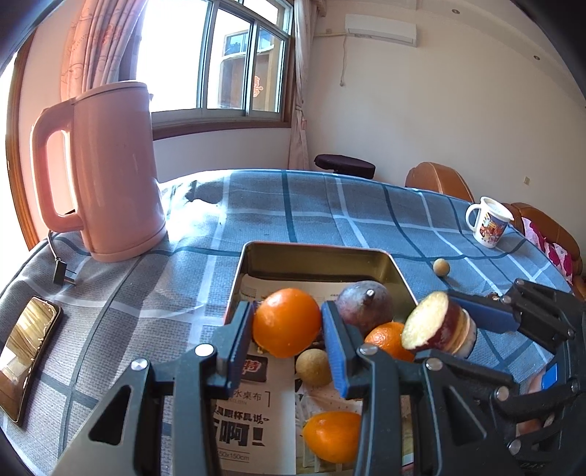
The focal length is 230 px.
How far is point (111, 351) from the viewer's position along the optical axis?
0.433 ft

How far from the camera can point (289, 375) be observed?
0.15 metres

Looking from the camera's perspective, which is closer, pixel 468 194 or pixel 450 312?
pixel 450 312

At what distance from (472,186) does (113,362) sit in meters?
2.92

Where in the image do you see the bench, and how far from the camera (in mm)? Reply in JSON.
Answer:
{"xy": [345, 164], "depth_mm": 1891}

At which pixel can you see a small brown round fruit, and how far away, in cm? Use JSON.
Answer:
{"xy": [313, 366], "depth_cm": 13.5}

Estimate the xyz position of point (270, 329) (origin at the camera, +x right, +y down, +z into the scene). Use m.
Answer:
(-0.008, 0.039, 0.107)

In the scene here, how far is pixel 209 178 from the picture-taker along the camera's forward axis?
37.3 cm

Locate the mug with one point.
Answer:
(489, 223)

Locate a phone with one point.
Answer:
(29, 351)

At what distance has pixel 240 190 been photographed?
367mm

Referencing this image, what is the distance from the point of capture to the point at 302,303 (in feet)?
0.38

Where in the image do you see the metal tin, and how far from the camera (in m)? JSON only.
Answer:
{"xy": [314, 256], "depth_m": 0.228}

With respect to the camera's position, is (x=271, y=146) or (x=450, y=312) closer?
(x=450, y=312)

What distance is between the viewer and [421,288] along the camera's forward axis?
0.24 metres

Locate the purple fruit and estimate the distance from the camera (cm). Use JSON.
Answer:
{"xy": [364, 304], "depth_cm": 15.8}

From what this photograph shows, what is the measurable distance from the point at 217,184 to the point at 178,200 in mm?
75

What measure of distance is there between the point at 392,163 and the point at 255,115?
1533 millimetres

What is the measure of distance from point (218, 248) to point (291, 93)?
232.0cm

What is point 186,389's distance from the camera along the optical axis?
56 millimetres

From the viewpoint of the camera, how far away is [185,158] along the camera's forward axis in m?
1.11

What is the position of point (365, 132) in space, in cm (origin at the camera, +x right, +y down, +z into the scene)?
(87.0, -130.3, 212.1)

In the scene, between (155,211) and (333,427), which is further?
(155,211)
